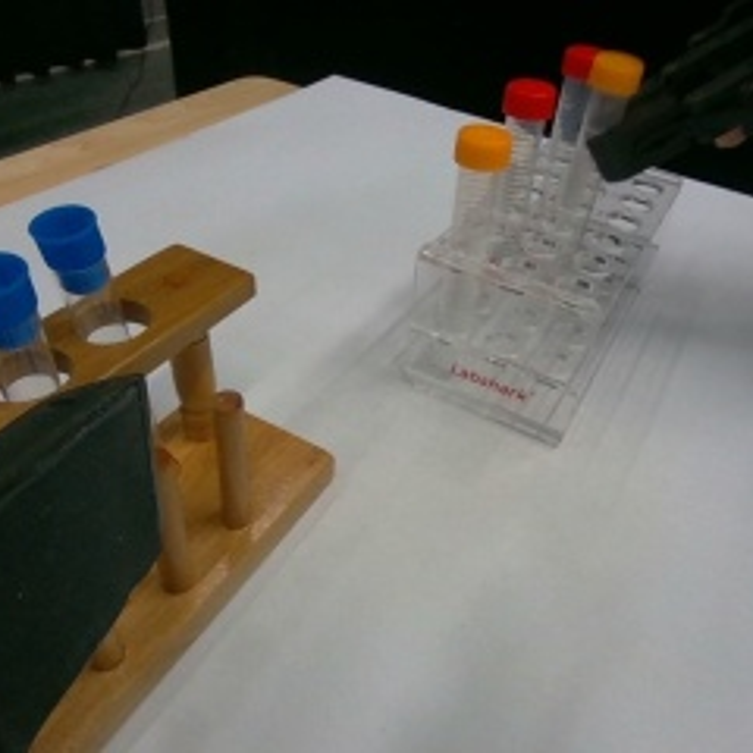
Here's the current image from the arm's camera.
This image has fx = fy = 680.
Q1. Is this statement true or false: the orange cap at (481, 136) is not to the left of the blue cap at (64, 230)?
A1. true

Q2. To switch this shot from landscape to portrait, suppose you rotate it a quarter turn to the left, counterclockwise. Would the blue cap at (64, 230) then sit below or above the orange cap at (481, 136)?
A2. below

